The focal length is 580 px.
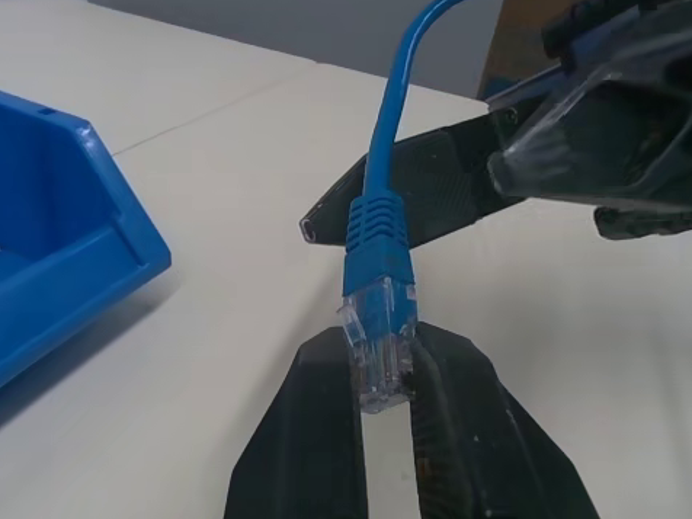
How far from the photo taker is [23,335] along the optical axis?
0.581ft

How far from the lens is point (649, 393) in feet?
0.85

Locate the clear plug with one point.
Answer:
(375,343)

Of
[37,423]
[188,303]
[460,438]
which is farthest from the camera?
[188,303]

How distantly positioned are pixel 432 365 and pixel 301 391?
1.8 cm

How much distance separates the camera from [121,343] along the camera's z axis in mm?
226

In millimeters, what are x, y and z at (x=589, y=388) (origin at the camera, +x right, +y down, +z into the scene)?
(108, 58, 253)

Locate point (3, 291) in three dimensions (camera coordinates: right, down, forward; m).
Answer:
(-0.108, 0.010, 0.177)

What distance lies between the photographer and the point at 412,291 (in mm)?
96

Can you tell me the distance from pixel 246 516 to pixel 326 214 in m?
0.09

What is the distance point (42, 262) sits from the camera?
192 millimetres

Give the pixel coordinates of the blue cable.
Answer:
(396, 89)

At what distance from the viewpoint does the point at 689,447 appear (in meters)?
0.23

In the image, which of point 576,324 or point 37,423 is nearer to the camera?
point 37,423

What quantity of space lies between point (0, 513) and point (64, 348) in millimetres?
71

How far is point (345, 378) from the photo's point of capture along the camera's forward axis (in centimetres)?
7.5

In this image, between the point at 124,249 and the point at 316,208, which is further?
the point at 124,249

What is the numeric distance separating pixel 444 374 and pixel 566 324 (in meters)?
0.24

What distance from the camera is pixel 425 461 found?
7.2 cm
